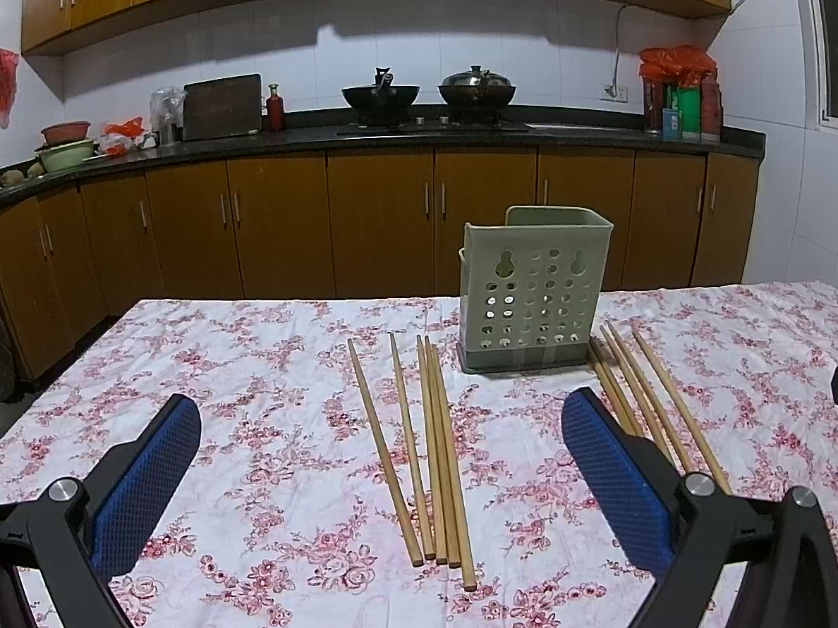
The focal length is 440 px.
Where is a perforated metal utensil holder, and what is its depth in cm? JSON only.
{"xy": [530, 272], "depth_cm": 36.0}
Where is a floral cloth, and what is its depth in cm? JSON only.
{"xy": [275, 590], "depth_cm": 19.2}
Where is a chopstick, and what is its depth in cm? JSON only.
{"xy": [373, 418], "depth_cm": 34.4}
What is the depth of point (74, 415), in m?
0.323
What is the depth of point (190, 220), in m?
1.603
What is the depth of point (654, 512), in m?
0.061
